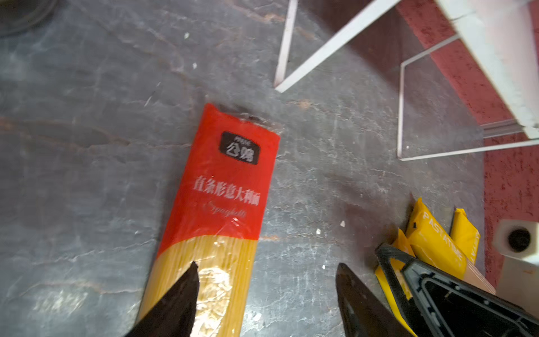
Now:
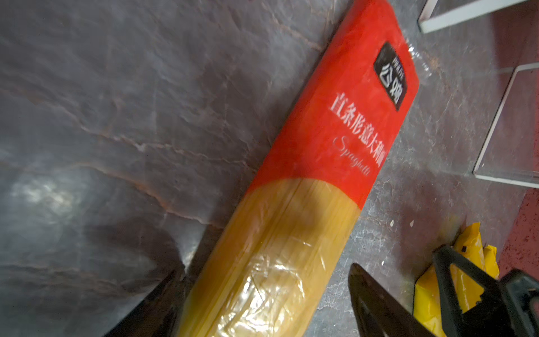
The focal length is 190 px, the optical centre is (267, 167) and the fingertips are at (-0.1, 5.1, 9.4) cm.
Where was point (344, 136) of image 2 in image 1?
[211, 200]
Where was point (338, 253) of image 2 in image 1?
[246, 278]
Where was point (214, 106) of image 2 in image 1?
[119, 214]
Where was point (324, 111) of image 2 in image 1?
[189, 193]
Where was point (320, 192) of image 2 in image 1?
[203, 243]
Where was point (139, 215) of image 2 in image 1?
[81, 303]
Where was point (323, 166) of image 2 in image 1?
[199, 226]
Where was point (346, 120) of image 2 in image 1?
[208, 190]
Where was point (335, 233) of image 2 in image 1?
[231, 266]
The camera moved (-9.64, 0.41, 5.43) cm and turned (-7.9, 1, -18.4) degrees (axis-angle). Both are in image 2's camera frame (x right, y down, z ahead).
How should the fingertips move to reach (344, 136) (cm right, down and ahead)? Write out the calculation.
In image 1: (211, 200)
Lens distortion: small
Corrected for the turn = (211, 200) rotated by (7.9, -1, 18.4) degrees = (204, 154)
Shift in x = 204 − 344 = -140 px
Pixels from centre = 204 − 267 = -63 px
Depth = (focal length × move right − pixels from centre × move ahead) / shift = (190 × (-9.64) − (-63) × 5.43) / (-140) = (-1831.6 − (-342.09)) / (-140) = -1489.51 / (-140) = 10.6 cm
Right of the camera = (x − centre x) × depth / focal length = (344 − 267) × 10.6 / 190 = 4.3 cm
Down from the camera = (y − centre y) × depth / focal length = (136 − 167) × 10.6 / 190 = -1.7 cm
Offset = (right, down, depth) − fingertips = (4.3, -1.7, 10.6) − (-0.1, 5.1, 9.4) = (4.4, -6.8, 1.2) cm
Between the fingers? no
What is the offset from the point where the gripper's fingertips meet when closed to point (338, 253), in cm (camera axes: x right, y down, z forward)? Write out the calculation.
In image 1: (246, 278)
Lens distortion: small
Corrected for the turn = (246, 278) rotated by (7.9, -1, 18.4) degrees = (216, 234)
Shift in x = 216 − 338 = -122 px
Pixels from centre = 216 − 267 = -51 px
Depth = (focal length × move right − pixels from centre × move ahead) / shift = (190 × (-9.64) − (-51) × 5.43) / (-122) = (-1831.6 − (-276.93)) / (-122) = -1554.67 / (-122) = 12.7 cm
Right of the camera ≈ 4.8 cm
Down from the camera ≈ 5.4 cm
Offset = (right, down, depth) − fingertips = (4.8, 5.4, 12.7) − (-0.1, 5.1, 9.4) = (4.9, 0.3, 3.3) cm
Between the fingers? no
